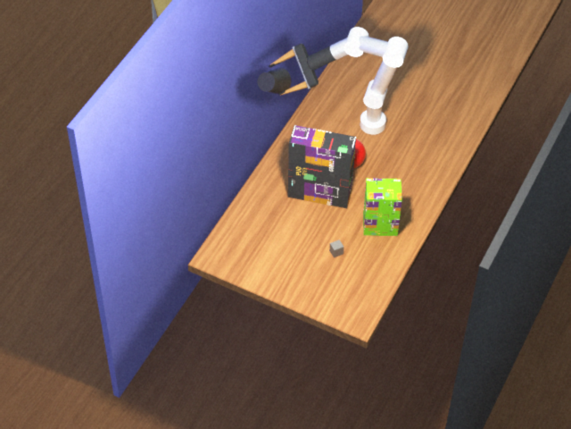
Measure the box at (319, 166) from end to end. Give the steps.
Actual span ≈ 16.6 cm
Edge pixels: (288, 161), (352, 172)
Span in pixels = √((352 − 288)² + (172 − 161)²) = 65 px
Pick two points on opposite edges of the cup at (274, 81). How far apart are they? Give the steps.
Actual span ≈ 6.5 cm
Edge pixels: (269, 70), (279, 91)
Span in pixels = √((279 − 269)² + (91 − 70)²) = 23 px
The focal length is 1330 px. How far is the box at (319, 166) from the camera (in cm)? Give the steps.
Depth = focal length × actual span ÷ span in pixels = 1330 × 16.6 ÷ 65 = 339.7 cm
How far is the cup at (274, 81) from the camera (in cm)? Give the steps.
Depth = focal length × actual span ÷ span in pixels = 1330 × 6.5 ÷ 23 = 375.9 cm
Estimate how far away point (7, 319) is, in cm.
429.6
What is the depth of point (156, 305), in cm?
411.4
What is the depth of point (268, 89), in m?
3.609
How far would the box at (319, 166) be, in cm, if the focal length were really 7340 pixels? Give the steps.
Depth = focal length × actual span ÷ span in pixels = 7340 × 16.6 ÷ 65 = 1874.5 cm
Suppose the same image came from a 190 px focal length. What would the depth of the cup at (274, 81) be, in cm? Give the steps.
Depth = focal length × actual span ÷ span in pixels = 190 × 6.5 ÷ 23 = 53.7 cm
